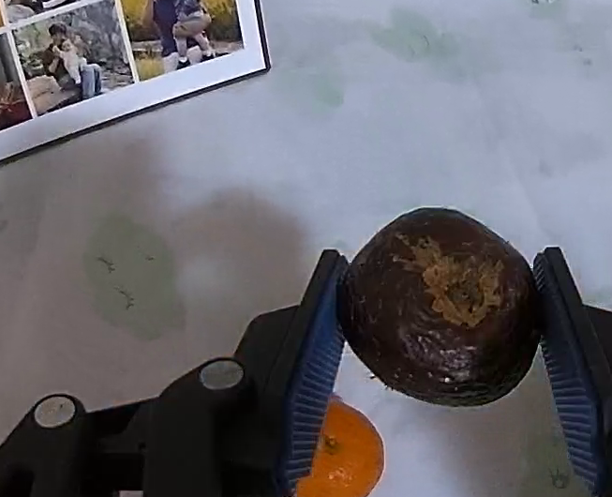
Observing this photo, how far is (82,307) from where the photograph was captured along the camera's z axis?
0.839 ft

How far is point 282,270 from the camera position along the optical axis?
264 millimetres

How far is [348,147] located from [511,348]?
218 mm

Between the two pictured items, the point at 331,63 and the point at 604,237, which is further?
the point at 331,63

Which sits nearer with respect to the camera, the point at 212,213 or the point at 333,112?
the point at 212,213

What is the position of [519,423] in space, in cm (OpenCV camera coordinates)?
(8.1, 7.4, 21.5)

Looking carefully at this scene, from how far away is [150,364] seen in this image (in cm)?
23.9

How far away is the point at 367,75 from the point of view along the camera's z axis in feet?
1.119

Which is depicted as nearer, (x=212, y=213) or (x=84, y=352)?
(x=84, y=352)

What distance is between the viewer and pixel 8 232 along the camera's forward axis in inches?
11.05

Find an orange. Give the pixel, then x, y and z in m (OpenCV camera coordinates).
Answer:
[342, 460], at (0.009, 0.072, 0.185)

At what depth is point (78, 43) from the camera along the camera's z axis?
29.1 cm

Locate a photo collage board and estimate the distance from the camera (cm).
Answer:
[25,23], 27.3 cm

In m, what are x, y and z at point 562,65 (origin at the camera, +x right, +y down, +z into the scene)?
(0.169, -0.119, 0.340)

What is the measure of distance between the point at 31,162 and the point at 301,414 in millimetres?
282

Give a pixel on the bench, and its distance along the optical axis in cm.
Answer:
[493,79], 33.4 cm

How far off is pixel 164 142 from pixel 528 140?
0.206 metres

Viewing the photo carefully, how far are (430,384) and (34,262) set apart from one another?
0.761 feet

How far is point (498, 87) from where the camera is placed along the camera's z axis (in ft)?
1.083

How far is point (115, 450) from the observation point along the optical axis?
78 millimetres
